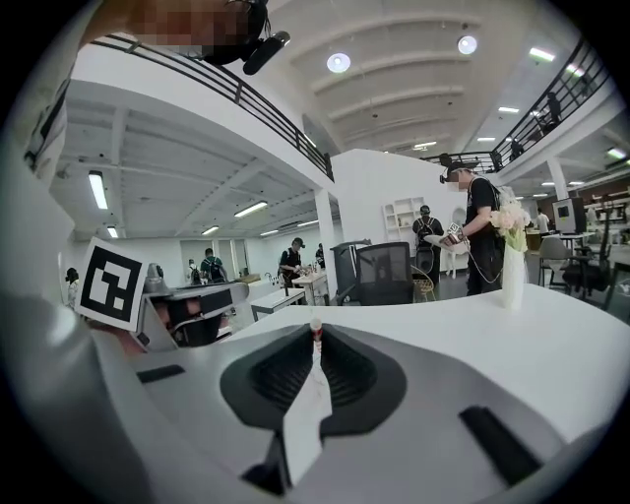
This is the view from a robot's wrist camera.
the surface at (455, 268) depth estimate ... 2.68 metres
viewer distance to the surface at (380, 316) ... 0.49 metres
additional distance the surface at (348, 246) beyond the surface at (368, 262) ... 1.38 metres
